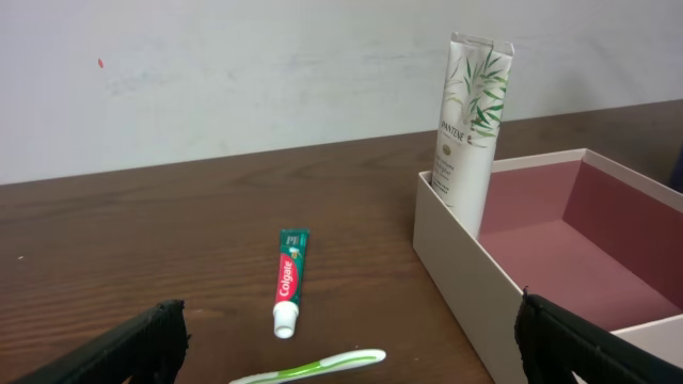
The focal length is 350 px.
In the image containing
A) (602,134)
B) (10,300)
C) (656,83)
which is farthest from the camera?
(656,83)

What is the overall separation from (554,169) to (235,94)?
1.511 ft

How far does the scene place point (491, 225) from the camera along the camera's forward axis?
0.389 m

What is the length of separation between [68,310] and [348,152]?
0.427 m

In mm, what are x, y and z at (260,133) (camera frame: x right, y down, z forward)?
(-145, -102, 597)

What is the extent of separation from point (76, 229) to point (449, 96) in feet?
1.532

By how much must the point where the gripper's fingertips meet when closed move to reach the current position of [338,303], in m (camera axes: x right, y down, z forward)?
(-0.005, 0.067, 0.221)

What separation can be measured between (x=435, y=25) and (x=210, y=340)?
553 millimetres

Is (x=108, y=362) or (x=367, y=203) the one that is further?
(x=367, y=203)

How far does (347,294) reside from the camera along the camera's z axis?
32.5 centimetres

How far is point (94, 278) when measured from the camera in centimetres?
35.6

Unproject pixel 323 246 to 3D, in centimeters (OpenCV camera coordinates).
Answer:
(-2.3, 6.0, 38.6)

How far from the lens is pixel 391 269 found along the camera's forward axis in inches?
13.86

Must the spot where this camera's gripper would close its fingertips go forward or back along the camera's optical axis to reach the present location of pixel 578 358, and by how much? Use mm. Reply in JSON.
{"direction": "back", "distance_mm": 25}

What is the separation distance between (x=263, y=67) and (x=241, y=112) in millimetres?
81

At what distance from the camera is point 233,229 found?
0.421 metres

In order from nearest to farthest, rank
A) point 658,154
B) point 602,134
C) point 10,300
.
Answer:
point 10,300
point 658,154
point 602,134

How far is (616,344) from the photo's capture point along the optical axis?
6.6 cm

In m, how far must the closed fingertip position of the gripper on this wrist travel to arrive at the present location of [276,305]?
0.213

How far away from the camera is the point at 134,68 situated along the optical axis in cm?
50.5

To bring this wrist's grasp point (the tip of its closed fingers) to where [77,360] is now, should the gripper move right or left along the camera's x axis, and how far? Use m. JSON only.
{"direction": "left", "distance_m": 0.047}

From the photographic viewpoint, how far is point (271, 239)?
40.2 centimetres

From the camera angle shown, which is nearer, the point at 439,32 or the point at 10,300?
the point at 10,300

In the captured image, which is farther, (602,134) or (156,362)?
(602,134)

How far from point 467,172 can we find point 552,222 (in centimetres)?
19.4

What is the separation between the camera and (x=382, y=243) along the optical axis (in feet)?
1.266

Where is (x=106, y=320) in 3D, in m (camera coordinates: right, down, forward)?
(-0.216, 0.115, 0.310)
